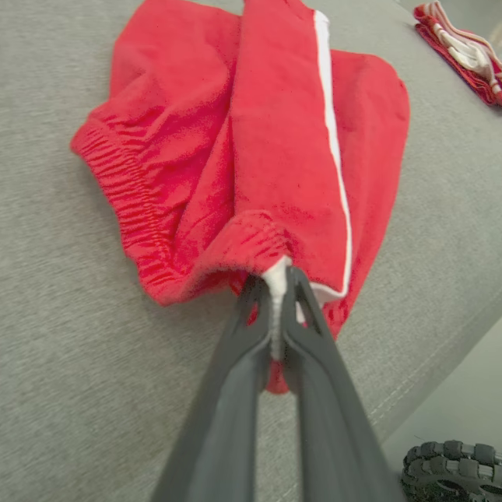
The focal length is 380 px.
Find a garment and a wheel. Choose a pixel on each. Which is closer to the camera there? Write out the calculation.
Garment: at (273, 145), depth ≈ 17.5 cm
Wheel: at (489, 496), depth ≈ 41.7 cm
Depths: 17.5 < 41.7
Answer: garment
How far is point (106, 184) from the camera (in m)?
0.167
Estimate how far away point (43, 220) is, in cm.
16.1
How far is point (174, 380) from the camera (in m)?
0.157
